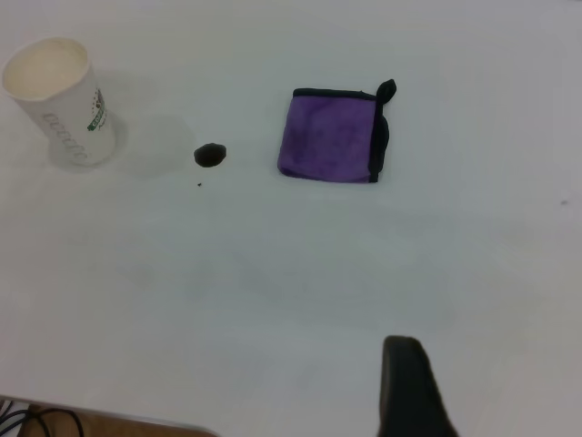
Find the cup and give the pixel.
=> (64, 104)
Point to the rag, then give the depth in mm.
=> (329, 137), 599 millimeters
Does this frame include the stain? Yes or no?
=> yes
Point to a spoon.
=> no spoon in view
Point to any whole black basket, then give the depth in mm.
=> not in this picture
